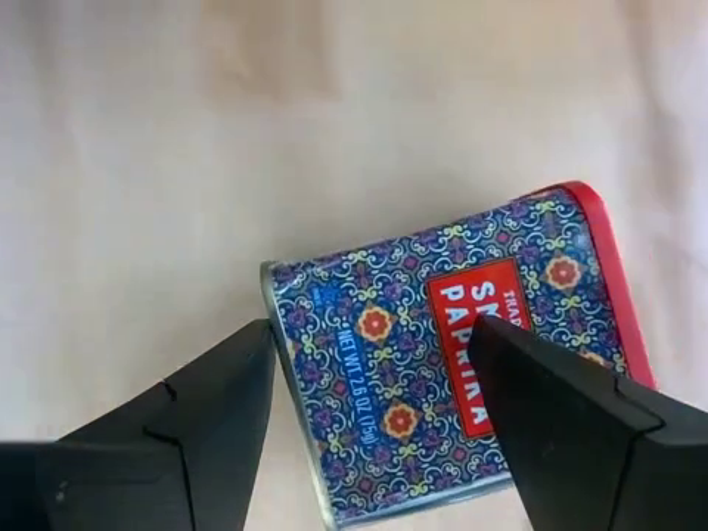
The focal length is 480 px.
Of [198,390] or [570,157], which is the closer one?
[198,390]

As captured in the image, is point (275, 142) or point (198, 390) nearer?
point (198, 390)

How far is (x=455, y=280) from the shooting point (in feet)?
0.329

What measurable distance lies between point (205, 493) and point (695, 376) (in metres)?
0.137

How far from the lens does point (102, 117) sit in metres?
0.124

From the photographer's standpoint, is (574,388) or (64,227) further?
(64,227)

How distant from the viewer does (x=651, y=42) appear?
0.133 metres

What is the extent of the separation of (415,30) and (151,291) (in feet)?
0.326

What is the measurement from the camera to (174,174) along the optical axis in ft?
0.411

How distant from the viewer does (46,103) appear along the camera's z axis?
12.2 centimetres

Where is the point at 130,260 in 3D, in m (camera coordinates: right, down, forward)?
(-0.059, -0.001, 0.125)

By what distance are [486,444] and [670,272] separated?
0.078m

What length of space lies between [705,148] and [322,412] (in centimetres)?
12.7

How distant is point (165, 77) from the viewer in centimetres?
12.4

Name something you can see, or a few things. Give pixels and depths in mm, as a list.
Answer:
- tin (460, 354): 102 mm

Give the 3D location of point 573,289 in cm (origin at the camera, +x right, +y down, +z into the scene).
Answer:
(4.6, 0.5, 10.2)

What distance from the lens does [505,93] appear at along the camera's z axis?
0.428ft

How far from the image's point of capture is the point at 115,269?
0.125 metres
